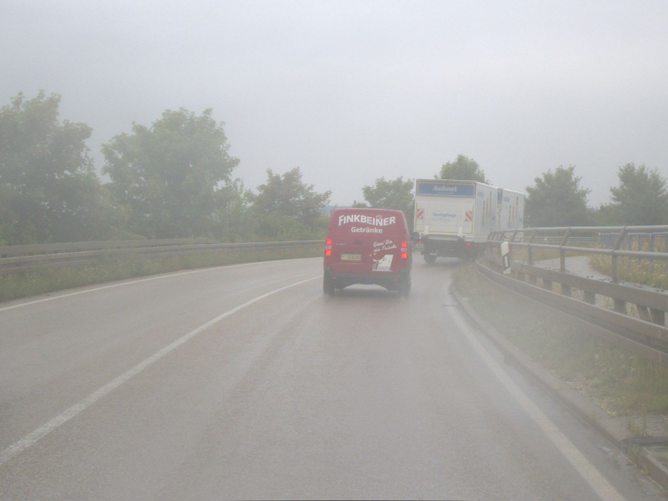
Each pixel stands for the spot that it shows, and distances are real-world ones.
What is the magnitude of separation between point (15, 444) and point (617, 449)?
13.9 ft

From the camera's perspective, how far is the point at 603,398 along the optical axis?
12.5 m

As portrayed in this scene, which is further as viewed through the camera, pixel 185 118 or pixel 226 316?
pixel 185 118

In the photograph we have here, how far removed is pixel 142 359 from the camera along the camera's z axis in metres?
16.6

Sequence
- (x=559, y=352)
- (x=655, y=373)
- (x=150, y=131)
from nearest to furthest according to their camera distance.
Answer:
(x=655, y=373) < (x=559, y=352) < (x=150, y=131)

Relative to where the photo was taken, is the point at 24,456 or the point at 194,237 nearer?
the point at 24,456

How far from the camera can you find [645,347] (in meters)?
12.3

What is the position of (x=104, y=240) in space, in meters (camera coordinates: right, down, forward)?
(-6.85, -0.29, 42.65)

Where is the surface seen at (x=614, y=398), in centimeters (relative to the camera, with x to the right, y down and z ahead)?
(236, 124, 1205)

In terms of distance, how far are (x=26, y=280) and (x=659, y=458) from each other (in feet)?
70.6

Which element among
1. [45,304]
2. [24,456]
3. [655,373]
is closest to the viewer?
[24,456]

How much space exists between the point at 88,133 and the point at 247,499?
35.4m

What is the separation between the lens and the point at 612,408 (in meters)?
11.8

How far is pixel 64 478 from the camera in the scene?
864cm

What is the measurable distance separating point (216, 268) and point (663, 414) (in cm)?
3517

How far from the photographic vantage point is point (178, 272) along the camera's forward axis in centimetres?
4018

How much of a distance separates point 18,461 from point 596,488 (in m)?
3.71

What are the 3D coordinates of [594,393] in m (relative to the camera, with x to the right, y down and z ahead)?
(2.31, 1.26, 12.70)

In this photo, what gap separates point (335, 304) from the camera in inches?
1174

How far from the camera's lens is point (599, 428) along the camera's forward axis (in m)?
10.8

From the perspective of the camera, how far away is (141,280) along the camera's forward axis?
118 feet

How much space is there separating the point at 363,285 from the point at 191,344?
1162cm

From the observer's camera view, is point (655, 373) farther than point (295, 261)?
No
